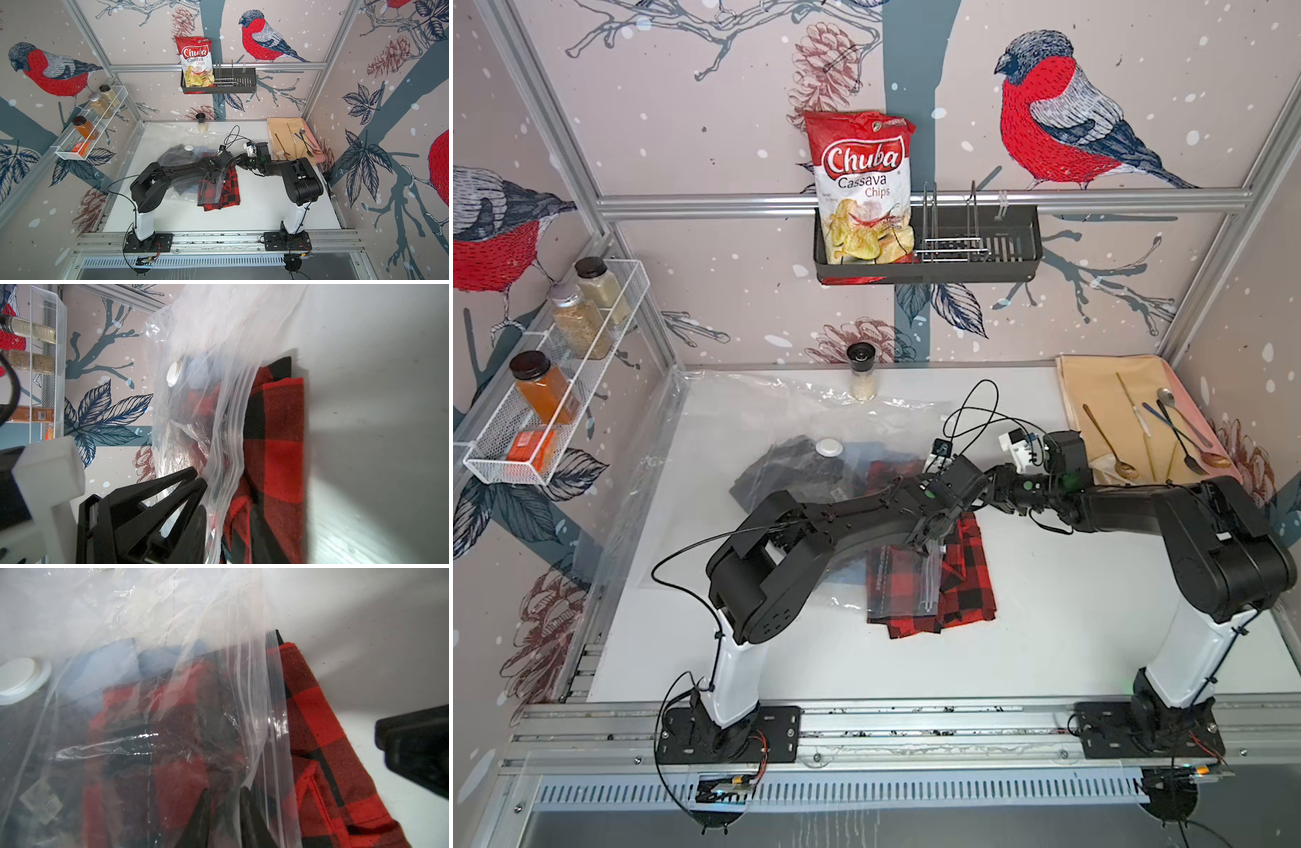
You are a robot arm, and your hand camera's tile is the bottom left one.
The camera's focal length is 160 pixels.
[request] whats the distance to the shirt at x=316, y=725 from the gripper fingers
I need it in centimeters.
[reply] Approximately 8.3 centimetres
